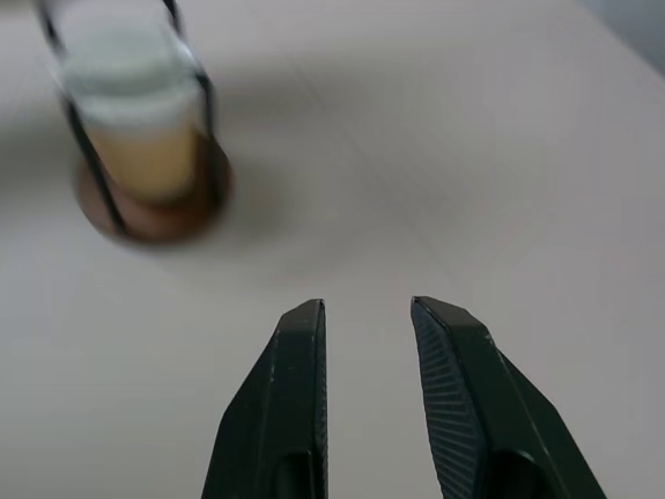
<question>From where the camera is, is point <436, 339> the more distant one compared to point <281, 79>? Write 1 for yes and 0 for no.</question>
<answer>0</answer>
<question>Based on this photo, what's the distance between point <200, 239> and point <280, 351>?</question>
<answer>243 millimeters</answer>
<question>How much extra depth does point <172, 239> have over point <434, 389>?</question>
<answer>216 millimeters</answer>
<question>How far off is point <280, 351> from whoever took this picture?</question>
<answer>73 millimeters</answer>
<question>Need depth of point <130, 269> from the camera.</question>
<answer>287 millimeters</answer>
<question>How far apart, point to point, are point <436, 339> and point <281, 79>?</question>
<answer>346 millimeters</answer>
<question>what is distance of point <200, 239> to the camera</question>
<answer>301 millimeters</answer>
